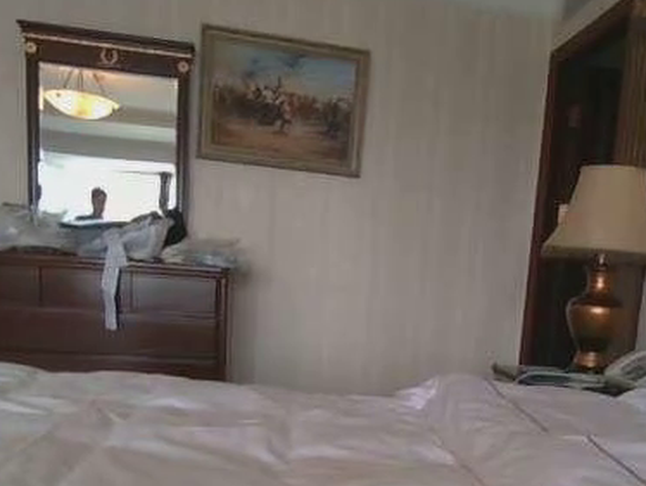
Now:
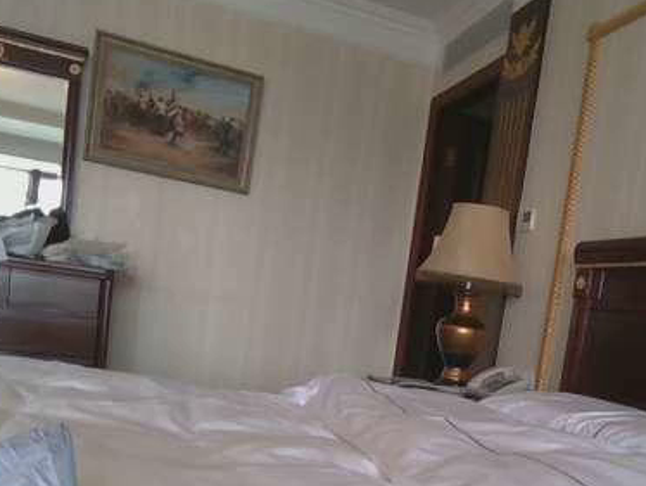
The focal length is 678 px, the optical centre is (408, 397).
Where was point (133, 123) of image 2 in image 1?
[242, 115]
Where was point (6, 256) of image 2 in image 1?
[126, 262]
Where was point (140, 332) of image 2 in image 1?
[259, 328]
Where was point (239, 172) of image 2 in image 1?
[349, 154]
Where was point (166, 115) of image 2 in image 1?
[273, 103]
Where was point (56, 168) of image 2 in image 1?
[173, 169]
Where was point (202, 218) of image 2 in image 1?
[315, 207]
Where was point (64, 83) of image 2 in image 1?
[174, 82]
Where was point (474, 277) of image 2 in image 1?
[608, 249]
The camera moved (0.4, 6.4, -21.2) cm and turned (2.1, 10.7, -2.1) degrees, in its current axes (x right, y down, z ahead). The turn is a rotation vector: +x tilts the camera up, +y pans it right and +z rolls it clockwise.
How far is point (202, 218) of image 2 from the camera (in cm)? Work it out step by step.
Match in image 1: (315, 207)
Lens distortion: small
With the camera's turn undone = (315, 207) rotated by (-2.1, -10.7, 2.1) degrees = (190, 220)
Parallax in x = 190 − 202 = -12 px
Pixels from centre = 190 − 408 = -218 px
Depth = (focal length × move right − pixels from centre × move ahead) ÷ parallax = (678 × 0.4 − (-218) × (-21.2)) ÷ (-12) = (271.2 − 4621.6) ÷ (-12) = -4350.4 ÷ (-12) = 362.5 cm
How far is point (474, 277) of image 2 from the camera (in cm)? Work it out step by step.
Match in image 1: (608, 249)
Lens distortion: small
With the camera's turn undone = (608, 249) rotated by (-2.1, -10.7, 2.1) degrees = (480, 285)
Parallax in y = 285 − 277 = 8 px, too small to triangulate
Estimated depth ≈ 260.5 cm
